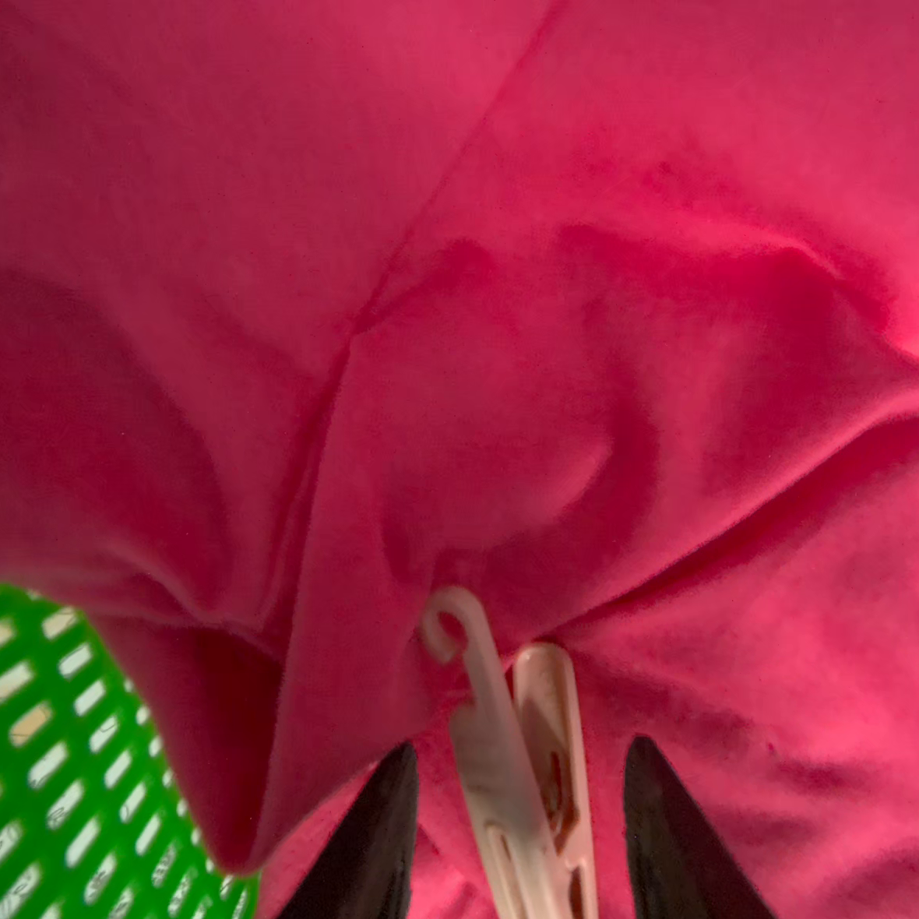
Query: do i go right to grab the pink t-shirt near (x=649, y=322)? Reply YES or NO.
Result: YES
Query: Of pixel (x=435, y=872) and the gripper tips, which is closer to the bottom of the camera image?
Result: pixel (x=435, y=872)
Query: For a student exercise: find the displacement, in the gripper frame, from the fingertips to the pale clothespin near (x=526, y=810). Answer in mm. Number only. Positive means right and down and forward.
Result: (2, 0, -8)
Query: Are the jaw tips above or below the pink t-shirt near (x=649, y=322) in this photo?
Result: below
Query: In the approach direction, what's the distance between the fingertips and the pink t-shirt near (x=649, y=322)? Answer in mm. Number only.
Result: 19
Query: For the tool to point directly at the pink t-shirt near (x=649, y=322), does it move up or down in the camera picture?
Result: up
